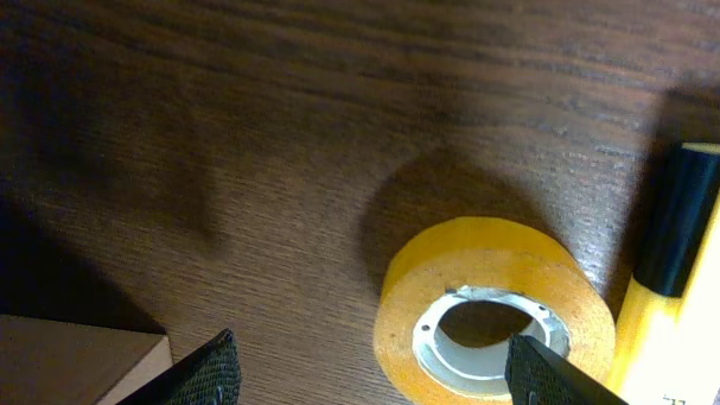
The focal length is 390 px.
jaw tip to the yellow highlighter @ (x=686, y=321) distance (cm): 7.3
